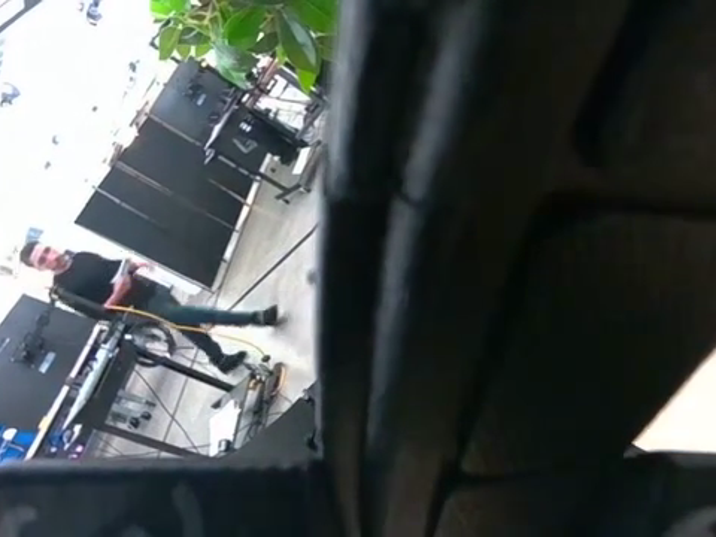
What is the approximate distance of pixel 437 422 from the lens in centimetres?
5.8

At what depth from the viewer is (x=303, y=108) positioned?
479.8 centimetres

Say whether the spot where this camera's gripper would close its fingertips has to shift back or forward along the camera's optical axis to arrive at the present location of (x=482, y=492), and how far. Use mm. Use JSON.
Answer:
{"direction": "back", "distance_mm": 45}

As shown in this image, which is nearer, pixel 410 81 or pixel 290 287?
pixel 410 81

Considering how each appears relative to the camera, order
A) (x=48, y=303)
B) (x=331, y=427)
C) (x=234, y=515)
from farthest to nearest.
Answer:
(x=48, y=303) → (x=331, y=427) → (x=234, y=515)

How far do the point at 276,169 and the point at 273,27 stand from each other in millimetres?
4747

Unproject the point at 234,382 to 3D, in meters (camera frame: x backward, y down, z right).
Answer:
(-3.376, 0.798, -0.860)

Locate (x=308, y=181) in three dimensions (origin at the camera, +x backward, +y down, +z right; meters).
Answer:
(-4.314, -0.775, -0.444)

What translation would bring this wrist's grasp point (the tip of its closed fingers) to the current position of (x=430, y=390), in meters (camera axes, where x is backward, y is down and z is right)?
(0.053, -0.006, -0.003)

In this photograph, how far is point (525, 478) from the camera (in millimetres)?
62

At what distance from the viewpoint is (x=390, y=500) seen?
0.065m

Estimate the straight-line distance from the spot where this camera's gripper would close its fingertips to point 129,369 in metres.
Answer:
3.110

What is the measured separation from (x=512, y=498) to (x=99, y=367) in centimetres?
305.7

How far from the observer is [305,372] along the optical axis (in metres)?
2.812

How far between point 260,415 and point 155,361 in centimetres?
72.9

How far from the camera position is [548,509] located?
6.0cm

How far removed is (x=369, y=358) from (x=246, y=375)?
3.395 m

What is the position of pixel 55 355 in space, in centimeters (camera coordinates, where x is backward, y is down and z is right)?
(-263.3, 47.6, -164.8)

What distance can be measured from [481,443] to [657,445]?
0.297 meters

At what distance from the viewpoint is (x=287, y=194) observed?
15.008ft

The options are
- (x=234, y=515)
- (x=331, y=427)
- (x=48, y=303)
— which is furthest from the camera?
(x=48, y=303)

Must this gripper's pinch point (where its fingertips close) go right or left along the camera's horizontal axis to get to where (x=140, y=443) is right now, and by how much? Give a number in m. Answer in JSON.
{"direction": "left", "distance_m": 1.318}

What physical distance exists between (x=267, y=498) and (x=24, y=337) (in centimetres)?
310.3

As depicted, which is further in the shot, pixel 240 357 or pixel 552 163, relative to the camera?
pixel 240 357

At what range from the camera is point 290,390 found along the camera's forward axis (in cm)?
286.7

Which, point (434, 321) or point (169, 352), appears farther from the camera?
point (169, 352)

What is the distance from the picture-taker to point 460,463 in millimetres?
62
